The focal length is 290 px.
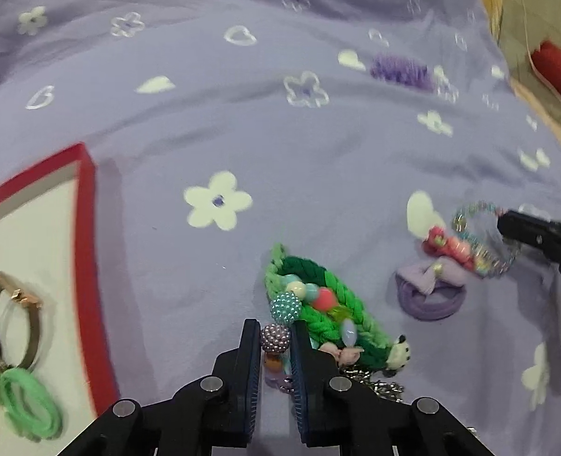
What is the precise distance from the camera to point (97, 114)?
0.209 m

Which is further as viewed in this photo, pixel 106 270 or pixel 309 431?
pixel 106 270

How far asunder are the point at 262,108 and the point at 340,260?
14.5 cm

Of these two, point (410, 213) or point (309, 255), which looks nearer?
point (309, 255)

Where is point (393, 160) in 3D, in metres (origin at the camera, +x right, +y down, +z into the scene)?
(0.092, -0.057, 0.219)

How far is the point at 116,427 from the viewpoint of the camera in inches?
2.02

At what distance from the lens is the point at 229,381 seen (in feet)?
0.256

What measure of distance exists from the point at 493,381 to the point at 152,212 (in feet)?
0.793

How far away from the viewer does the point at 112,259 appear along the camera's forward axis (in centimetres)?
15.2

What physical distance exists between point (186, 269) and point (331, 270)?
0.271ft

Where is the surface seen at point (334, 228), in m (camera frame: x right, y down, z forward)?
(0.034, 0.000, 0.178)

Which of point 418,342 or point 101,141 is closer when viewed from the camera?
point 418,342

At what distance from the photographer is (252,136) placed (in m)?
0.212

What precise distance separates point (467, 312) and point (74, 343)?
23.9 centimetres

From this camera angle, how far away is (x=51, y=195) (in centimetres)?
17.4

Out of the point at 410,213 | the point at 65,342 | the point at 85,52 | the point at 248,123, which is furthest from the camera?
the point at 85,52

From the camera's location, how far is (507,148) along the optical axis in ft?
0.880

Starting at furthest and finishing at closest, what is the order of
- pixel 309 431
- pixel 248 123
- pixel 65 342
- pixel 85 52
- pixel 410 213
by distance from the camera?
pixel 85 52, pixel 248 123, pixel 410 213, pixel 65 342, pixel 309 431

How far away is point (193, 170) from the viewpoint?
19.1 cm

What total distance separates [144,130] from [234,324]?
0.168 m

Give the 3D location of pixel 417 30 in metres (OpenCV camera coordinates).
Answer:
(0.258, -0.381, 0.405)

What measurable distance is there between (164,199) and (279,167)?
81 mm

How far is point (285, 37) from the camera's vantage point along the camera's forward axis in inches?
12.31
